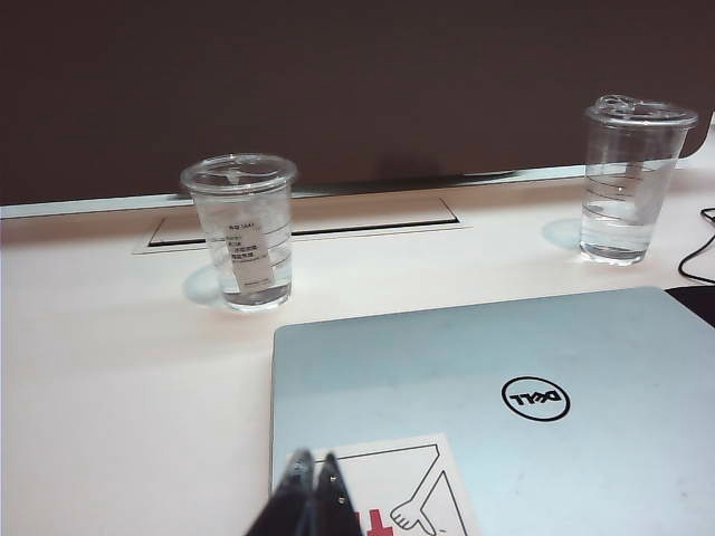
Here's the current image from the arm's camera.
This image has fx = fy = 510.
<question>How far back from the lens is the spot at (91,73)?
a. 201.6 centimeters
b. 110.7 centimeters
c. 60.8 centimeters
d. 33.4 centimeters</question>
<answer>c</answer>
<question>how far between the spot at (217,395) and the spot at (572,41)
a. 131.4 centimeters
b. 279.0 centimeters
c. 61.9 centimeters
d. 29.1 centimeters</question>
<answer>c</answer>
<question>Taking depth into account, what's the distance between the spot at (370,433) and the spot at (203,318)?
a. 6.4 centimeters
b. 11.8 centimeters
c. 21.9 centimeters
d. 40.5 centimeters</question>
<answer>c</answer>
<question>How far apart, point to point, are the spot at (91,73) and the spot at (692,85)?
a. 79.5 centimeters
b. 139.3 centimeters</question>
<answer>a</answer>
